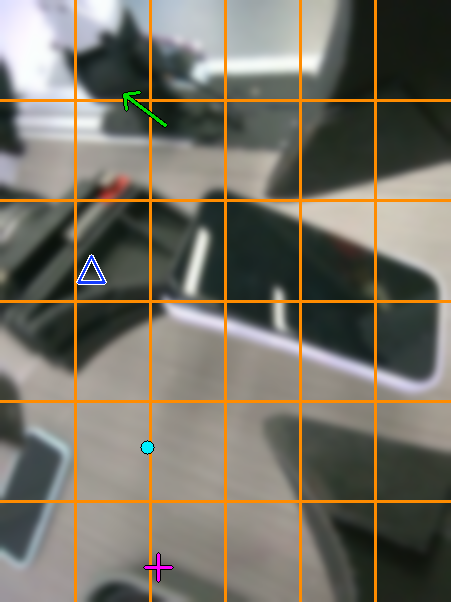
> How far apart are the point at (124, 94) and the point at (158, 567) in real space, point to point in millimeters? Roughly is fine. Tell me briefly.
Straight line: 521 millimeters.
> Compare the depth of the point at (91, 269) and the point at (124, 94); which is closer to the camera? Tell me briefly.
I'd say the point at (91, 269).
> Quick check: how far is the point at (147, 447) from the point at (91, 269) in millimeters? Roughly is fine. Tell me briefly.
I get 310 millimeters.
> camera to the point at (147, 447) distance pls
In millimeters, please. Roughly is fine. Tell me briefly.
Roughly 431 millimeters.
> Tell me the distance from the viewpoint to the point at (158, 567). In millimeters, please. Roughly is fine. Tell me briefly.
Looks like 387 millimeters.
